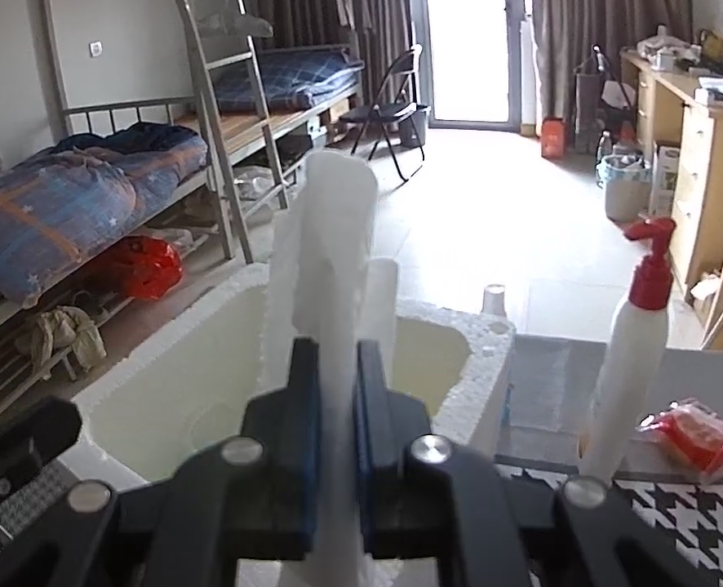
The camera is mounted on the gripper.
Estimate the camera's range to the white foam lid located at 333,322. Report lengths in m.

0.11 meters

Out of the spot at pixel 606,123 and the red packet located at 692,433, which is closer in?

The red packet located at 692,433

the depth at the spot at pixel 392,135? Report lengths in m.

3.32 meters

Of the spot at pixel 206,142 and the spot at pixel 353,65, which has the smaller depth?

The spot at pixel 206,142

